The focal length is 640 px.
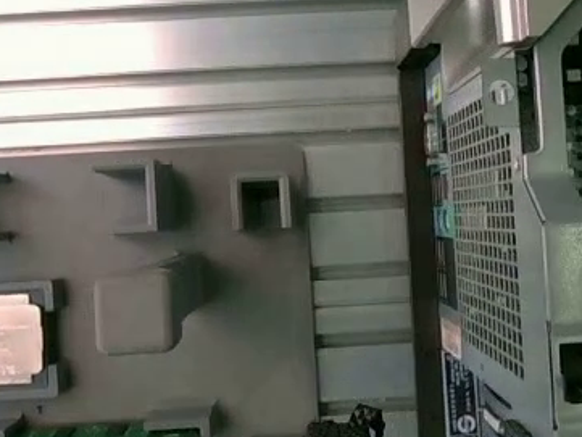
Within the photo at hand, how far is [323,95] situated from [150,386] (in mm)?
196

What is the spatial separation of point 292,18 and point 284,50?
0.02 meters

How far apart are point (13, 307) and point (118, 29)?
170mm

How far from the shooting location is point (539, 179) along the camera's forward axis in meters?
0.22

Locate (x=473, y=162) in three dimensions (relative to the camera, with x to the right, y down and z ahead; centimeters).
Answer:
(8.2, -2.5, 28.5)

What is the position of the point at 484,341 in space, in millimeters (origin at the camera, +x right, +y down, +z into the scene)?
(86, 54, 282)

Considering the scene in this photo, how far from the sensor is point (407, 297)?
37.9 cm

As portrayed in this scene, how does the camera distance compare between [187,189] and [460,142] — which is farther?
[187,189]

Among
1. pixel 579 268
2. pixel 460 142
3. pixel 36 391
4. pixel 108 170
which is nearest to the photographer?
pixel 579 268

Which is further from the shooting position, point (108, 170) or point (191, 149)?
point (191, 149)

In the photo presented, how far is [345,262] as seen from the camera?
1.240ft

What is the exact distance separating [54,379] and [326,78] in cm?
23.1

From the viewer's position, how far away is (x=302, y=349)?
1.222 feet

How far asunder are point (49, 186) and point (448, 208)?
226 millimetres

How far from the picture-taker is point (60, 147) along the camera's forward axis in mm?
379

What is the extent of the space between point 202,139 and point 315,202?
7.6cm

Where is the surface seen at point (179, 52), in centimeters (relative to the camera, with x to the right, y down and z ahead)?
(-6.6, -9.8, 37.7)

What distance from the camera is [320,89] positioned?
1.239 feet

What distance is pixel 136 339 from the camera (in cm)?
23.1

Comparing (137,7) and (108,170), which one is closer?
(108,170)

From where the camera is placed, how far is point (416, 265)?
36.0 cm

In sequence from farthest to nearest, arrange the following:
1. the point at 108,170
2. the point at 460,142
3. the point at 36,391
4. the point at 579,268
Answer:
the point at 36,391 → the point at 108,170 → the point at 460,142 → the point at 579,268

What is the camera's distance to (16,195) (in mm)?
370
